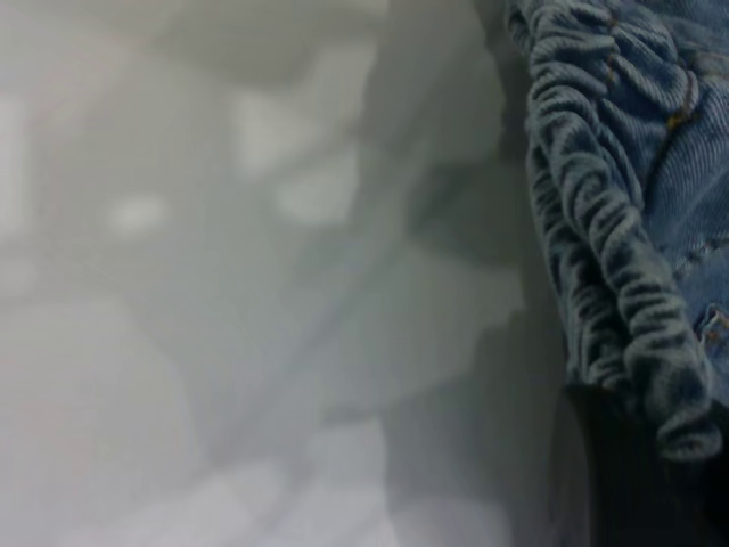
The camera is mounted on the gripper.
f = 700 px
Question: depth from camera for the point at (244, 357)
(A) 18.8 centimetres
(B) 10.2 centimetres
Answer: A

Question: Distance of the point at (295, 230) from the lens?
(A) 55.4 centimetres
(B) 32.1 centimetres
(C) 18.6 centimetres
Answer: C

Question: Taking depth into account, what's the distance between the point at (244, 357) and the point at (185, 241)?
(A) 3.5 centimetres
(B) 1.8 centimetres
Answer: A

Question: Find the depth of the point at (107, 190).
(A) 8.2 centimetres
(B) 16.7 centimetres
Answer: B

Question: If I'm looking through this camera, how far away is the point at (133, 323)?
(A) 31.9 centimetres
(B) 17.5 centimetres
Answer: B

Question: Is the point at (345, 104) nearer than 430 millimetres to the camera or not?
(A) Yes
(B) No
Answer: A

